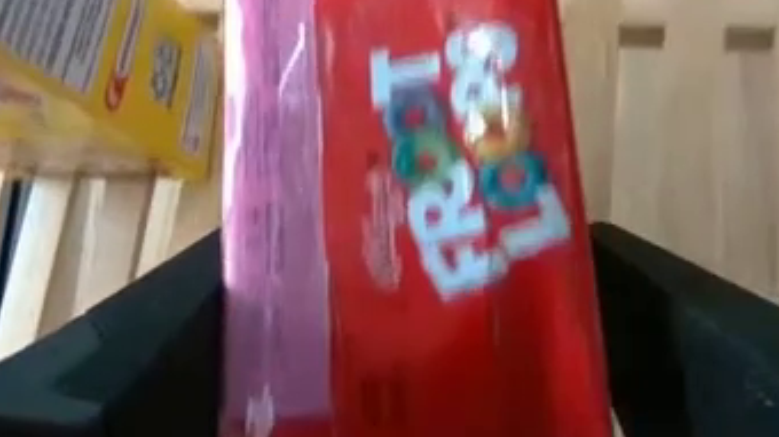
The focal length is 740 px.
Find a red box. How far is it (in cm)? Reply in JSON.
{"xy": [418, 394], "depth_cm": 7.8}
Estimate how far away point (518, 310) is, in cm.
7.9
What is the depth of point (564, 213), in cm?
8.2
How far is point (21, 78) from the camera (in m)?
0.149
